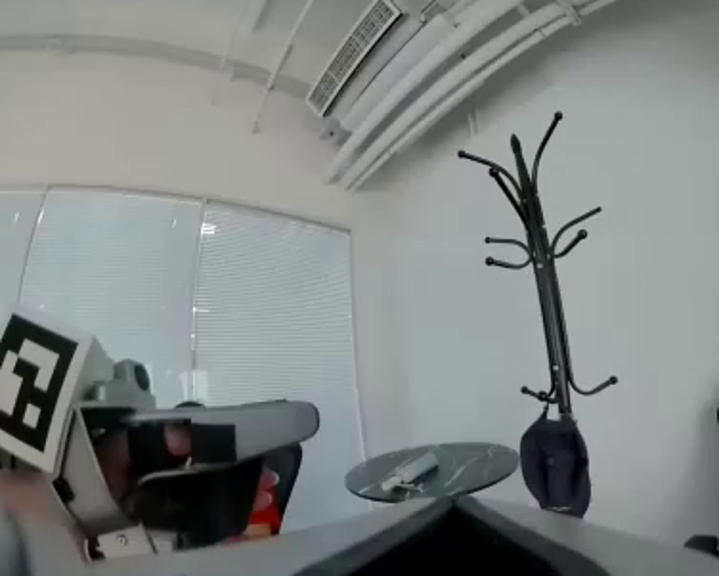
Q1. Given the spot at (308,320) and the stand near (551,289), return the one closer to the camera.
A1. The stand near (551,289)

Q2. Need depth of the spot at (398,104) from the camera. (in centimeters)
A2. Approximately 187.3 centimeters

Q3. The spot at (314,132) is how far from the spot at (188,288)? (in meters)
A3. Approximately 1.692 meters

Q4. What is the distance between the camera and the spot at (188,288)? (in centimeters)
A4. Approximately 183.6 centimeters

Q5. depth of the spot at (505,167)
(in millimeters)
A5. Approximately 1520 millimeters

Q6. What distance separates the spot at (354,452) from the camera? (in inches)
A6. Approximately 72.8 inches

